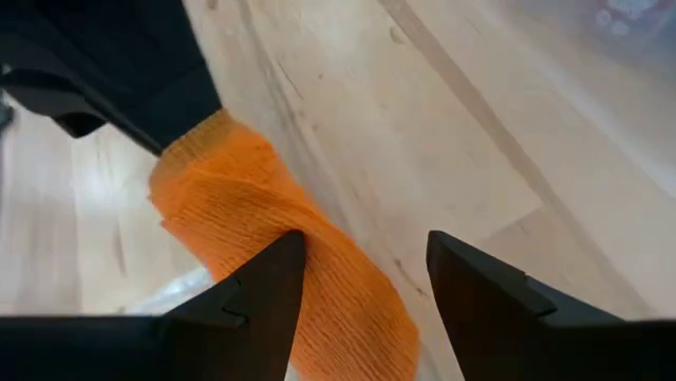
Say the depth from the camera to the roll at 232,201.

10.3cm

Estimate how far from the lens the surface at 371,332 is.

11.0cm

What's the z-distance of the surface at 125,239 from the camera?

26.5cm

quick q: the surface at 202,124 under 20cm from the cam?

yes

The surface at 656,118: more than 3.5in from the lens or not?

yes

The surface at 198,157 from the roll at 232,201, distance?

1.7cm

